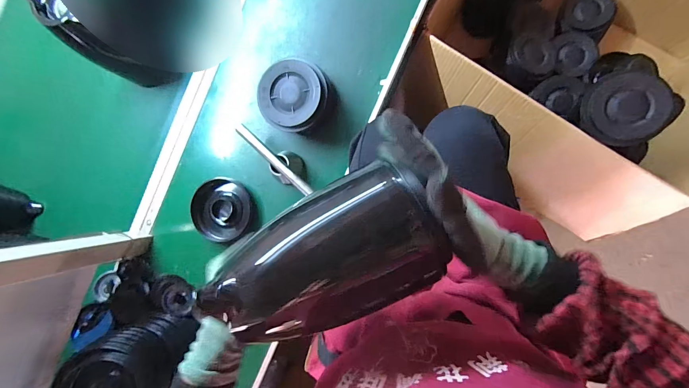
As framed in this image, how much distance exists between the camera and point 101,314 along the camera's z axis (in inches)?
24.81

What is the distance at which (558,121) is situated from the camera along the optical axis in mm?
578

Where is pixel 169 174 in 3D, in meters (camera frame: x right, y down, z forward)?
(-0.355, -0.040, 0.647)

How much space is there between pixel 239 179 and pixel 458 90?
47.8cm

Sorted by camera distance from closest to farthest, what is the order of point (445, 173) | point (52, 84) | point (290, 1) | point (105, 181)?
point (445, 173), point (290, 1), point (52, 84), point (105, 181)

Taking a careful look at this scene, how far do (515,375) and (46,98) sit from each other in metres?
1.08

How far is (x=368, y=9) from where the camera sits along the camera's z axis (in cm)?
60.5

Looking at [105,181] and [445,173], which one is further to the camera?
[105,181]

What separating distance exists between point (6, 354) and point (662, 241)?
174.8 centimetres

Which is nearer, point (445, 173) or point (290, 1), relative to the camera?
point (445, 173)

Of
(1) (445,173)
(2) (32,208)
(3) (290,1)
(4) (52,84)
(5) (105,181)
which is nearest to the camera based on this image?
(1) (445,173)

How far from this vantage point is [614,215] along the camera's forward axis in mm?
646

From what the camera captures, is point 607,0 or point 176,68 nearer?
point 176,68

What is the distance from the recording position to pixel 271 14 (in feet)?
2.01

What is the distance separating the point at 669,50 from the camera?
827mm

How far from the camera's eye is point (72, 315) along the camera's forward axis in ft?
1.99

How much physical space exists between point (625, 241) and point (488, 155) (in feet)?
3.37

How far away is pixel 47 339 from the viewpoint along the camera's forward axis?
58.0 cm

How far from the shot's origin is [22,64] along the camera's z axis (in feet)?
2.41

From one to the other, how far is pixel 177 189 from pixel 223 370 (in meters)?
0.44

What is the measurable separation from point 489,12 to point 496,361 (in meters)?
0.89

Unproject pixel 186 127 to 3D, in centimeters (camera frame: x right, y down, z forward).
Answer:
(-31.6, -13.4, 64.0)

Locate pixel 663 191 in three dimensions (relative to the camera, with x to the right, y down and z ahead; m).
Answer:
(0.560, -0.005, 0.561)
